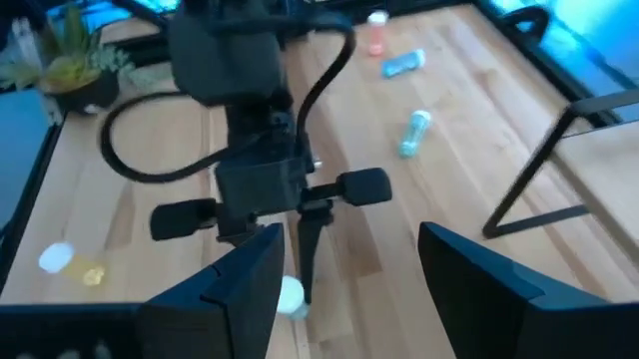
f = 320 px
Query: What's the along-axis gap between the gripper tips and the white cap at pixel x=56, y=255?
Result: 15.8 centimeters from the fingertips.
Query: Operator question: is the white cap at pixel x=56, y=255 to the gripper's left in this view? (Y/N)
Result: Y
